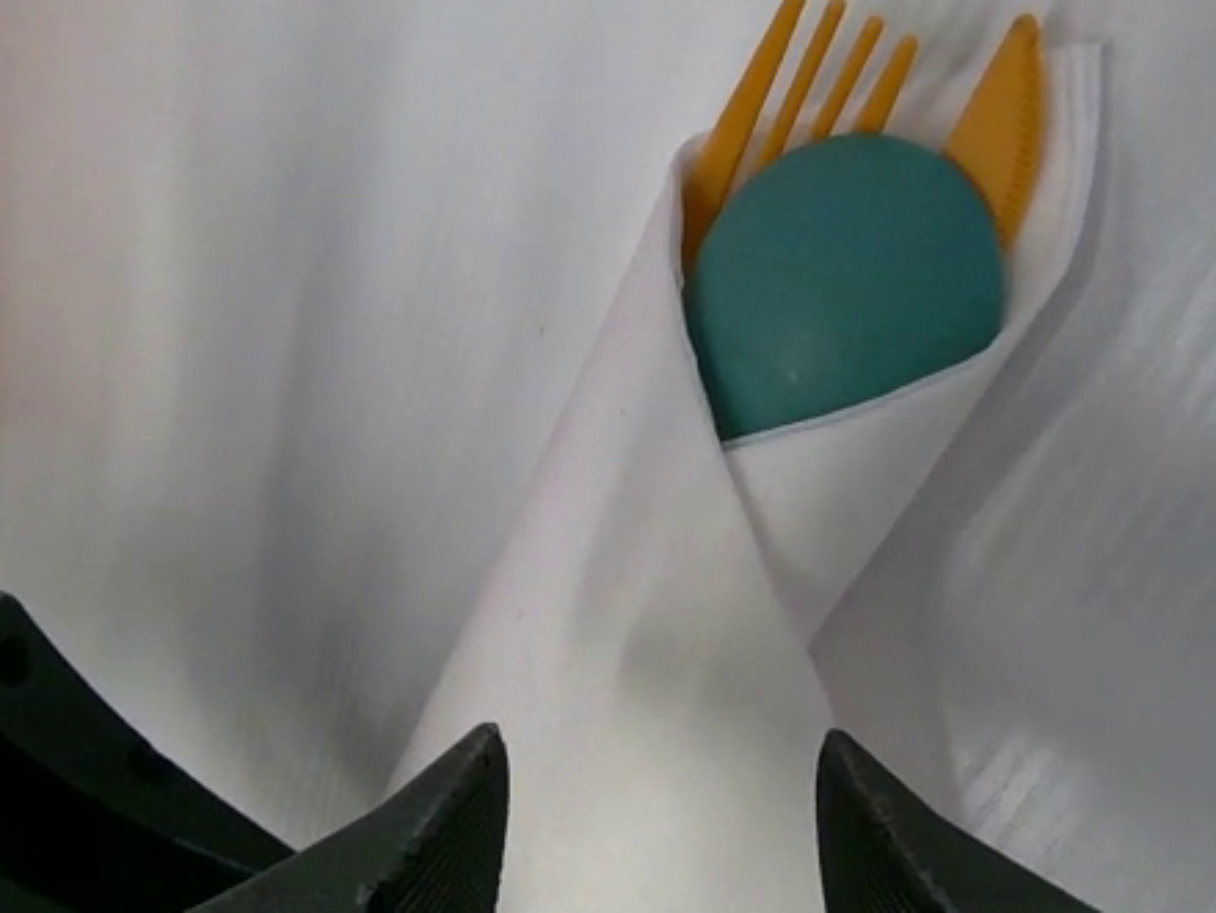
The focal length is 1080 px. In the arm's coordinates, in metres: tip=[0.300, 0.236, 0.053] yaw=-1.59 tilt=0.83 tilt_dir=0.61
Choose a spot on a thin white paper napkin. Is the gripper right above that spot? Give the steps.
Thin white paper napkin: pixel (679, 671)
Spot straight below the gripper: (778, 685)
Offset right in the picture ≈ -0.018 m
Offset up in the picture ≈ 0.000 m
Picture right, in the arm's axes = (cos(yaw), sin(yaw)) = (cos(-1.59), sin(-1.59)) = (-0.019, -1.000)
Picture up, in the arm's axes = (-sin(yaw), cos(yaw)) = (1.000, -0.019)
Move = offset right * picture right + offset up * picture up = -0.018 * (-0.019, -1.000) + 0.000 * (1.000, -0.019) = (0.000, 0.018) m
New position = tip + move = (0.300, 0.236) + (0.000, 0.018) = (0.300, 0.254) m
Length of the move = sqrt(0.000^2 + 0.018^2) = 0.018 m
Lined up (within 0.02 m)? 0.018 < 0.02, so yes
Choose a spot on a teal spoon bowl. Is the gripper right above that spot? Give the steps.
Teal spoon bowl: pixel (850, 274)
Spot straight below the gripper: (778, 685)
Offset right in the picture ≈ 0.017 m
Offset up in the picture ≈ 0.063 m
Picture right, in the arm's axes = (cos(yaw), sin(yaw)) = (cos(-1.59), sin(-1.59)) = (-0.019, -1.000)
Picture up, in the arm's axes = (-sin(yaw), cos(yaw)) = (1.000, -0.019)
Move = offset right * picture right + offset up * picture up = 0.017 * (-0.019, -1.000) + 0.063 * (1.000, -0.019) = (0.063, -0.018) m
New position = tip + move = (0.300, 0.236) + (0.063, -0.018) = (0.363, 0.218) m
Length of the move = sqrt(0.063^2 + (-0.018)^2) = 0.066 m
Lined up (within 0.02 m)? 0.066 >= 0.02, so no
